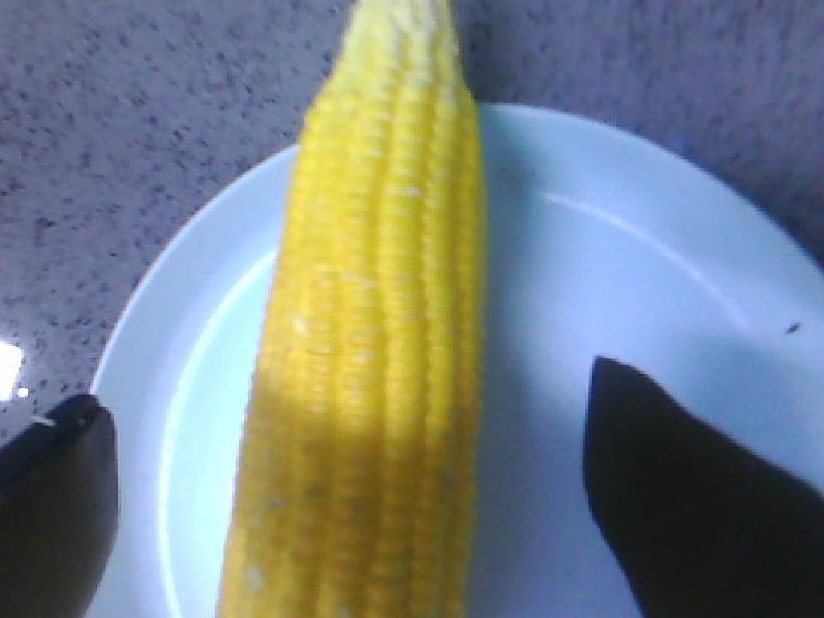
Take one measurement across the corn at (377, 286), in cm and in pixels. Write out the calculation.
True size ≈ 4.1 cm
Edges: (276, 274), (482, 300)
Apparent size = √((482 − 276)² + (300 − 274)²) = 208 px
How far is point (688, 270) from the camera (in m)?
0.161
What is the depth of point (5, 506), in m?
0.084
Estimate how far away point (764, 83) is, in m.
0.168
